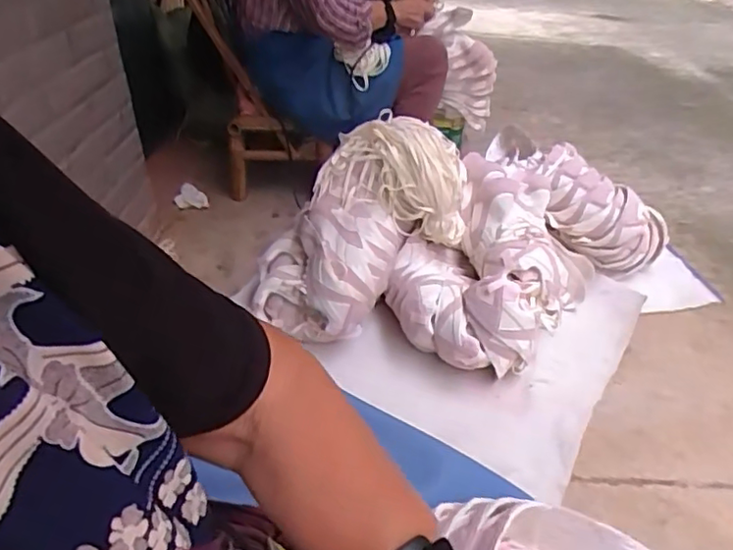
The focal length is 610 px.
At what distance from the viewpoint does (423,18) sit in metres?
1.447

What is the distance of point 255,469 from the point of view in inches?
13.08

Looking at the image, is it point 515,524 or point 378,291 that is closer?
point 515,524

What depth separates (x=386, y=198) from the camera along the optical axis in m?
1.175

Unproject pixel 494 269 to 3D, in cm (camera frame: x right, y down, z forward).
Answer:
(23.8, -1.0, 114.3)

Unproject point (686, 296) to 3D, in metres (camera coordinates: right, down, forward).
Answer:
(0.730, 0.048, 1.397)

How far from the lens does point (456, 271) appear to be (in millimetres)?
1246

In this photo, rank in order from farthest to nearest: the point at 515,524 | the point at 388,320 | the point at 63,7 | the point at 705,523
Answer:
the point at 388,320, the point at 63,7, the point at 705,523, the point at 515,524

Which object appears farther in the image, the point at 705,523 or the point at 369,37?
the point at 369,37

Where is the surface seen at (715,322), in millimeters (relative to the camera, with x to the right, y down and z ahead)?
(757, 103, 1326)

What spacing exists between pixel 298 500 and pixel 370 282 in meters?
0.816

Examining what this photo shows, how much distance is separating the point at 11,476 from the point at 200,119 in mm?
1720

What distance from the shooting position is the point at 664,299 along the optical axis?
4.541 feet

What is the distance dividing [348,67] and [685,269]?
0.940m

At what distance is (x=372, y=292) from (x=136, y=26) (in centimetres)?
114.5

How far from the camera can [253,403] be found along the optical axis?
319 millimetres

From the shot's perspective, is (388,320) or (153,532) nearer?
(153,532)

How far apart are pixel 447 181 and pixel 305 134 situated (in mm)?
524

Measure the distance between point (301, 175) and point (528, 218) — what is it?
0.647 metres

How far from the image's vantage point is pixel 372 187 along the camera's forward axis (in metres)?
1.170

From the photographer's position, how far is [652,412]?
1098mm

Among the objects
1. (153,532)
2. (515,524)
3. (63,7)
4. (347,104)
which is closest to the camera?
(153,532)

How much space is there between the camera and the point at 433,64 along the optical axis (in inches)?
56.38
